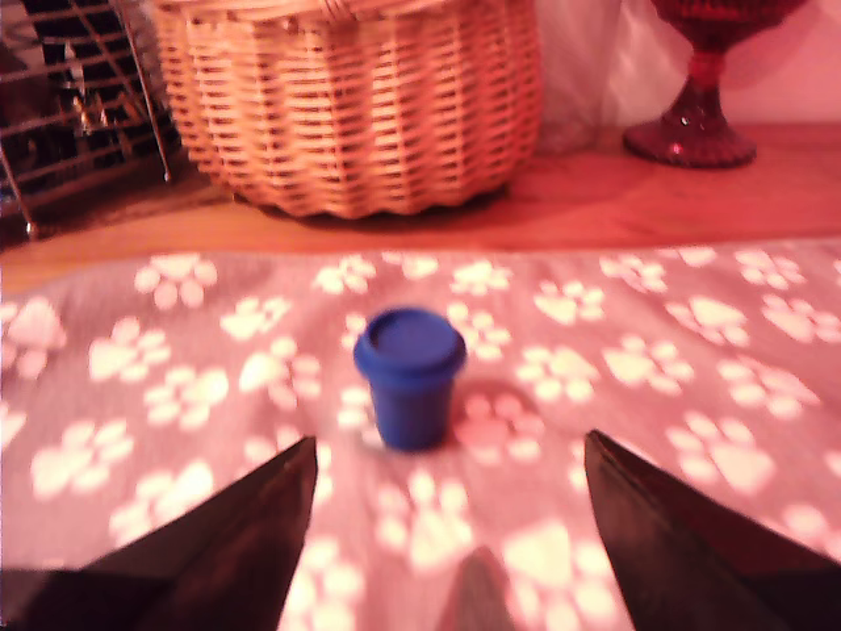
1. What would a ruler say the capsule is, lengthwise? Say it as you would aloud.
Five centimetres
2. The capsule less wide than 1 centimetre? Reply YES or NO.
NO
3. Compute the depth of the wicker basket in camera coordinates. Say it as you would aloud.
Twenty-nine centimetres
